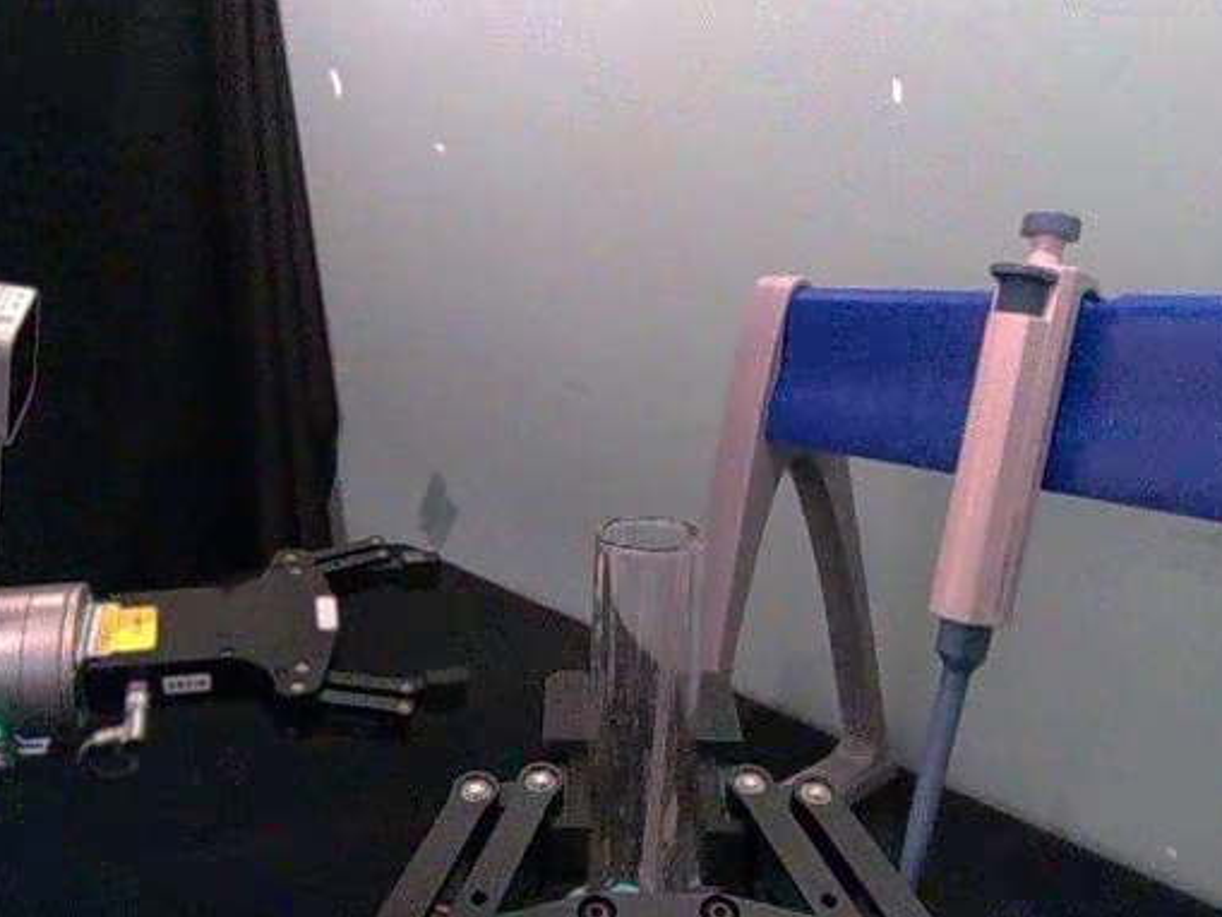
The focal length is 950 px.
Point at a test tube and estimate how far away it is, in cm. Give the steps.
Pixel: (644, 651)
Edge pixels: (595, 704), (696, 704)
Size in the image = 696 - 595 = 101 px
Real size ≈ 1.5 cm
Distance from the camera = focal length · real size / size in the image = 950 · 1.5 / 101 = 14.1 cm
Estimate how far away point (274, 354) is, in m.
0.983
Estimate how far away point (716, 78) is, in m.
0.562
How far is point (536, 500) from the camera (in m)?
0.768
